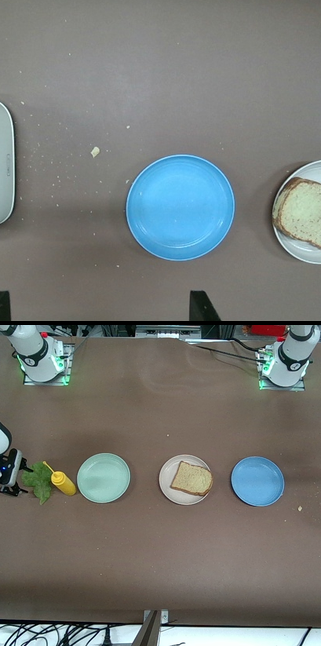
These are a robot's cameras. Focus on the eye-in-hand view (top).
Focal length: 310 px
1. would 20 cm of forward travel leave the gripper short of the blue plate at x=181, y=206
yes
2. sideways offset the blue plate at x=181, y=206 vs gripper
0.123 m to the right, roughly.
